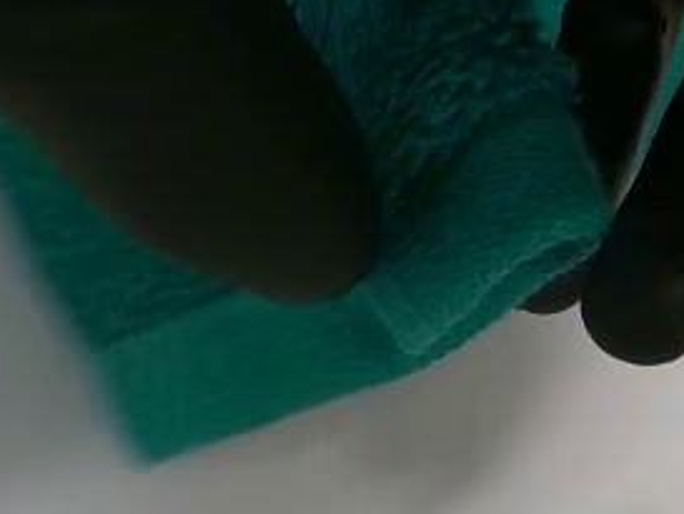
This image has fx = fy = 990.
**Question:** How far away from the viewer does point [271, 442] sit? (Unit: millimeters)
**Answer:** 190

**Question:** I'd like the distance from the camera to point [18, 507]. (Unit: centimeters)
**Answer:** 17.0

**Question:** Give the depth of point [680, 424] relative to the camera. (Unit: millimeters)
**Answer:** 233

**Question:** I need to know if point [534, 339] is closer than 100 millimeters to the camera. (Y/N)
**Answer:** N.

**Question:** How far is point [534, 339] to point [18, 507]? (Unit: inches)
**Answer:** 4.4

